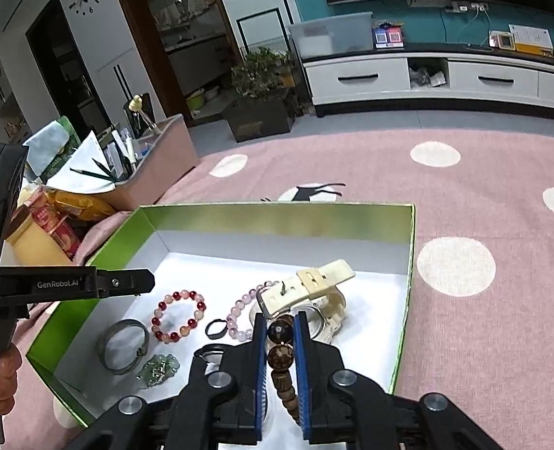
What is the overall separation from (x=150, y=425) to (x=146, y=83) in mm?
2839

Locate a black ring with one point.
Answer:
(215, 328)

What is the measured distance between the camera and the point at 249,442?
6.2cm

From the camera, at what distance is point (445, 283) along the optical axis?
0.209m

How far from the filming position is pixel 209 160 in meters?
0.539

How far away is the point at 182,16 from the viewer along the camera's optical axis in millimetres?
3197

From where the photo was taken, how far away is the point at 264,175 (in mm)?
432

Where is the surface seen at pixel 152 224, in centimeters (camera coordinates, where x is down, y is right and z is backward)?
(-0.2, -14.0, -31.6)

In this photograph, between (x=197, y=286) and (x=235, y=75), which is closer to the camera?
(x=197, y=286)

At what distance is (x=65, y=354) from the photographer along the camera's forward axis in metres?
0.209

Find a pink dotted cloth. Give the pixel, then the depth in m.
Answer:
[528,299], 0.167 m

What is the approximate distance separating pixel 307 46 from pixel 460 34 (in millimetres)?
1010

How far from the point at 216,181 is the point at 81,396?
1.172 ft

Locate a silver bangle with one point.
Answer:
(123, 348)

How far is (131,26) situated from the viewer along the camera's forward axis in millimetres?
1921

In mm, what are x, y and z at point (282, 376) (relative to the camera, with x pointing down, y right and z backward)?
(61, 2, -109)

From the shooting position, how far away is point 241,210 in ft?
0.812

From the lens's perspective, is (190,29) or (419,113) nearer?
(419,113)

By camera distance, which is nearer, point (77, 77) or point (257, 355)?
point (257, 355)

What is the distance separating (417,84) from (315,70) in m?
0.599
